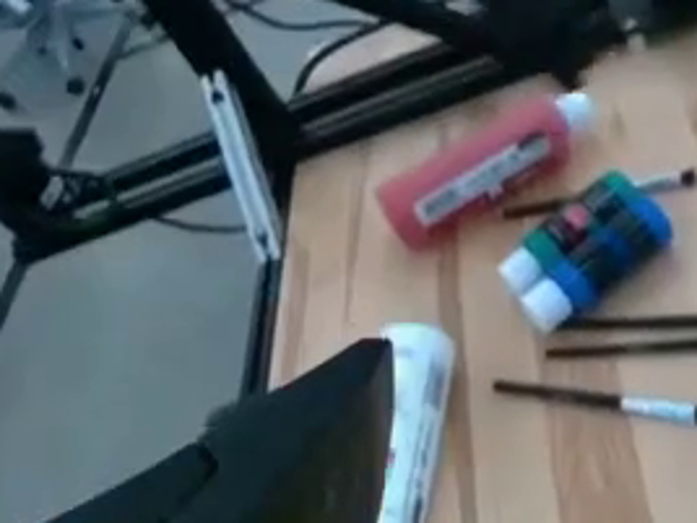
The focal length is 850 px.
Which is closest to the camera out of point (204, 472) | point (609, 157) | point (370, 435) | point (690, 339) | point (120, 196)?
point (204, 472)

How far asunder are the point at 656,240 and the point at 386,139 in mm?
292

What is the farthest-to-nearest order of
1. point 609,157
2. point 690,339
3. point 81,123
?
point 81,123, point 609,157, point 690,339

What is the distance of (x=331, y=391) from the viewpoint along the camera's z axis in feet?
0.296

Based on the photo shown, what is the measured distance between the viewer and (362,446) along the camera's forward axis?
0.093m

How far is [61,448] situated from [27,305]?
60.4 centimetres

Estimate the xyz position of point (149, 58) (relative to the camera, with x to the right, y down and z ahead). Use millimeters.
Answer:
(-703, -741, 3227)

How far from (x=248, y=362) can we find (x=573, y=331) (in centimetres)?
23.9

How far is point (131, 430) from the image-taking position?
1978 mm

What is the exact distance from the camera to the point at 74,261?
8.417 feet

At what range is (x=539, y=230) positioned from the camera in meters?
0.512

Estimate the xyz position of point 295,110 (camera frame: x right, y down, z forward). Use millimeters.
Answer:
(-43, -132, 753)

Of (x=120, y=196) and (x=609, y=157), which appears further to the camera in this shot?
(x=120, y=196)

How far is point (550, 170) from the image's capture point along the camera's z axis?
0.586 meters

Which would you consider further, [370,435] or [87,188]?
[87,188]

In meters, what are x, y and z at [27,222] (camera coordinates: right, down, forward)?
(-0.278, -0.036, 0.813)

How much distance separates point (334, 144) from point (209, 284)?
1.505 m

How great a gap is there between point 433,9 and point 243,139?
179mm

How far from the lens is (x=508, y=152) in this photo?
0.564 metres

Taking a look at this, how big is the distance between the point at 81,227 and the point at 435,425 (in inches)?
18.44

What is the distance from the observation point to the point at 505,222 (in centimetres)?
57.8

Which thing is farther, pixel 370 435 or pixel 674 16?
pixel 674 16

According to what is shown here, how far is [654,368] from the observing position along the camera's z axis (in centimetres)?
44.7
